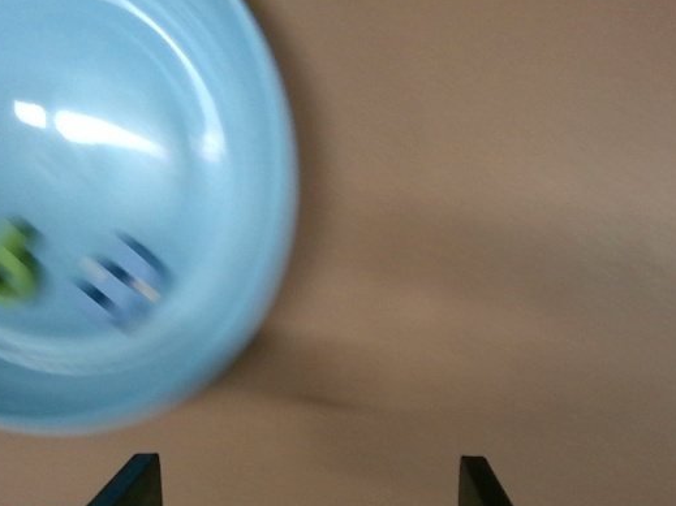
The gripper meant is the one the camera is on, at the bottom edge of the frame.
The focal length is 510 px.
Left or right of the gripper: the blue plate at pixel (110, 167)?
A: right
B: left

B

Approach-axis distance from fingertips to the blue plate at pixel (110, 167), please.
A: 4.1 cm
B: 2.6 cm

A

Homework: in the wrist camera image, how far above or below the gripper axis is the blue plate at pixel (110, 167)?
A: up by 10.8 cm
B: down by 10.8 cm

A

